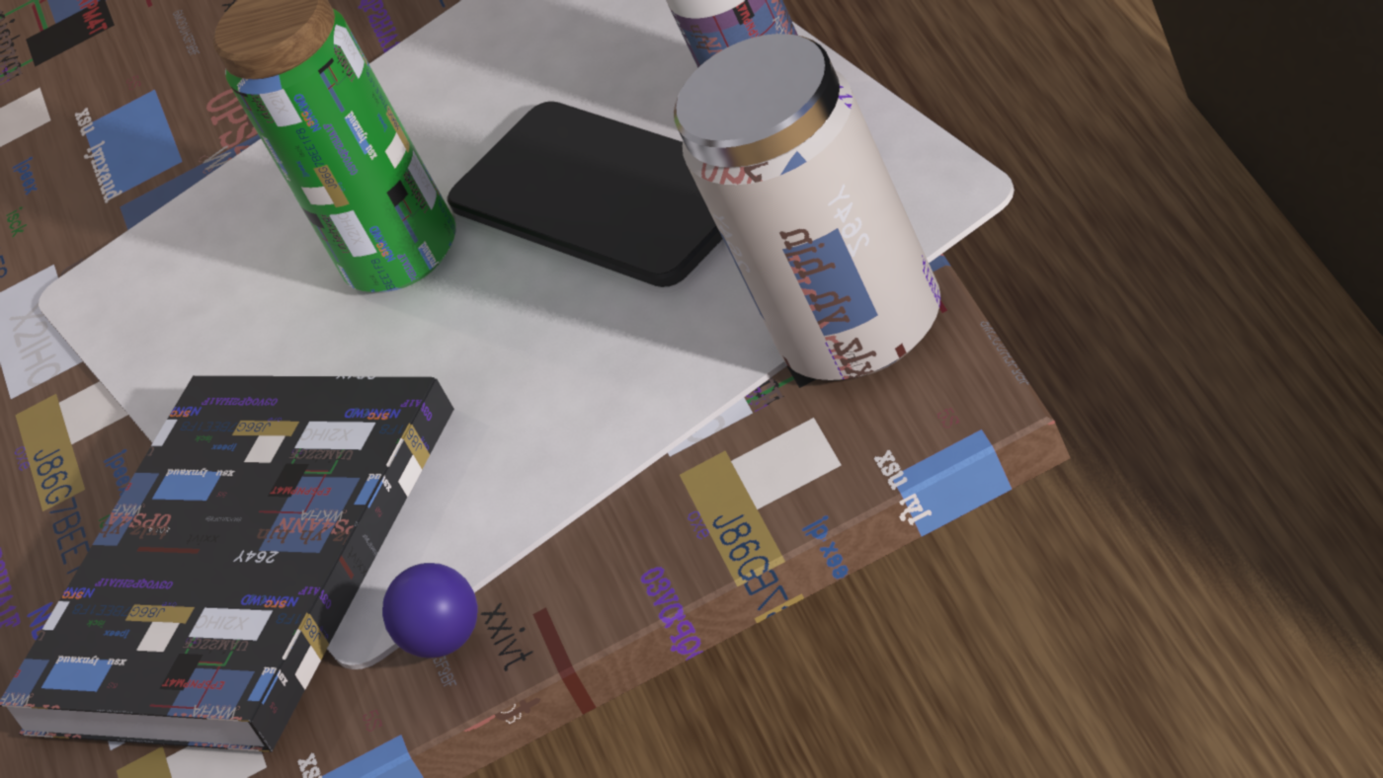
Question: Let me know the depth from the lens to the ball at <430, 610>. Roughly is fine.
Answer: 1.5 m

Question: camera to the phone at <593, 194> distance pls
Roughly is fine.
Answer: 1.8 m

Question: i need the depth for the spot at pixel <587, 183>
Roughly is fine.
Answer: 1.8 m

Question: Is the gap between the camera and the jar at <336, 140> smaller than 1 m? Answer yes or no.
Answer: no

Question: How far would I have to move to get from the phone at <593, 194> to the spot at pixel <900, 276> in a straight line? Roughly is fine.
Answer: 0.2 m

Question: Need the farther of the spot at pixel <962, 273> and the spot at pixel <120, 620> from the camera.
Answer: the spot at pixel <962, 273>

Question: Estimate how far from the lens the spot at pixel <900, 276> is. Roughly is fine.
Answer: 1.6 m

